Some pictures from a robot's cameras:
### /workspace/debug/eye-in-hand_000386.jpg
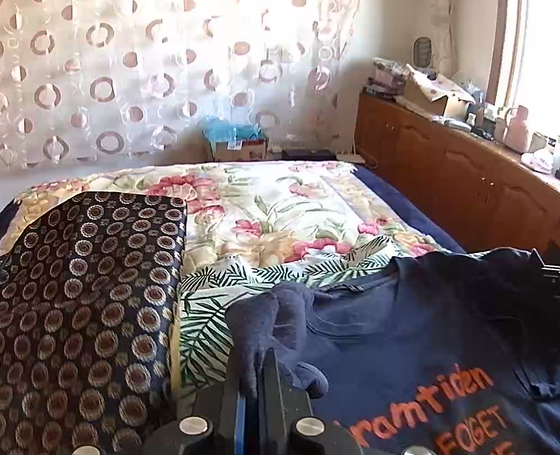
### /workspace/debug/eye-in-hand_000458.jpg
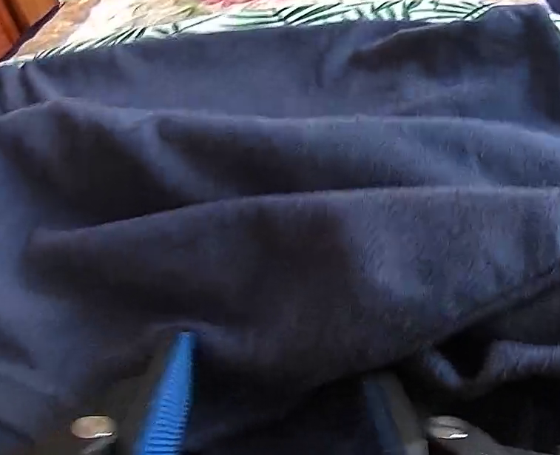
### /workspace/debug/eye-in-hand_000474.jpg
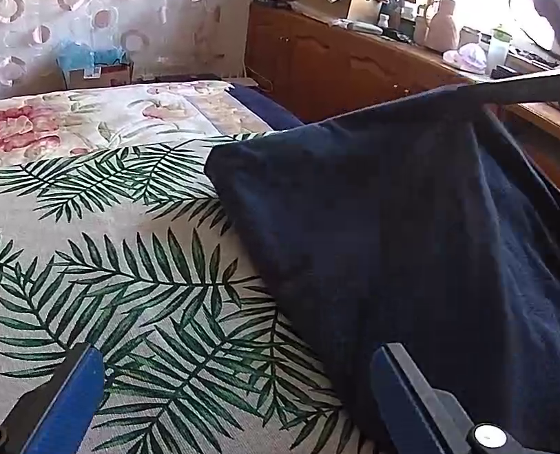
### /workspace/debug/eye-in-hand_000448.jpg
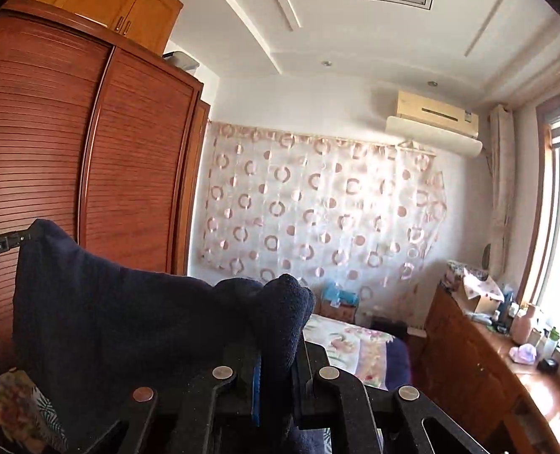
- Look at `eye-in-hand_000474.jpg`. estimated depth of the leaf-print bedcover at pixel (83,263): 0.25 m.
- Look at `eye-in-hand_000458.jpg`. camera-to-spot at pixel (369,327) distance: 0.10 m.
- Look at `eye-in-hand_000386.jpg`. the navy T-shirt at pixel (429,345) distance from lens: 0.30 m.
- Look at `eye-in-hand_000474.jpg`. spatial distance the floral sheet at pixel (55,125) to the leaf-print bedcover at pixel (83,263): 0.95 m.
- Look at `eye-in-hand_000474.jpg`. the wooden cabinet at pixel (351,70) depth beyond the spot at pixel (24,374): 1.45 m.
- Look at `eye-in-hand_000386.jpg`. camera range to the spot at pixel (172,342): 0.21 m.
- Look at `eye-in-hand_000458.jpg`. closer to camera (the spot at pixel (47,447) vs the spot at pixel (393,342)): The spot at pixel (47,447).
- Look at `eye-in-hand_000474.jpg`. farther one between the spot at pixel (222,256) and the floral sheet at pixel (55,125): The floral sheet at pixel (55,125).
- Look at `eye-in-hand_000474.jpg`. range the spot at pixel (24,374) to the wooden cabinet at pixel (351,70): 1.66 m.
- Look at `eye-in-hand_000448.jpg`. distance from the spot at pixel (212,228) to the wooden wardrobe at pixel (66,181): 1.80 m.
